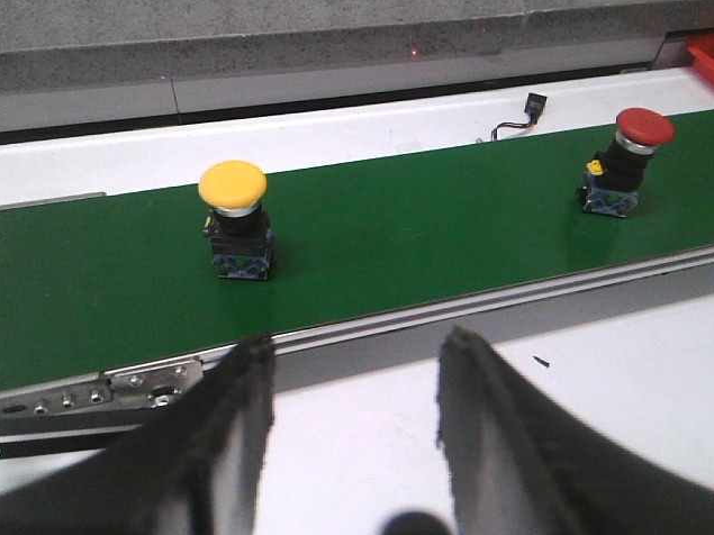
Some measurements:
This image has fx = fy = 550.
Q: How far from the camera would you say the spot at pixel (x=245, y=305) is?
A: 349mm
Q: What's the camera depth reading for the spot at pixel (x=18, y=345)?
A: 321mm
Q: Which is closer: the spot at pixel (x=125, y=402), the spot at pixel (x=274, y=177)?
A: the spot at pixel (x=125, y=402)
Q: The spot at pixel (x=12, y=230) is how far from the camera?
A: 379mm
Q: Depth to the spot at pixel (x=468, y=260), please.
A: 382mm
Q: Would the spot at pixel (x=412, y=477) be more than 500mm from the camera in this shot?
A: no
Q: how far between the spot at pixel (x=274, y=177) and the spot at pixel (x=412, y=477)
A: 237mm
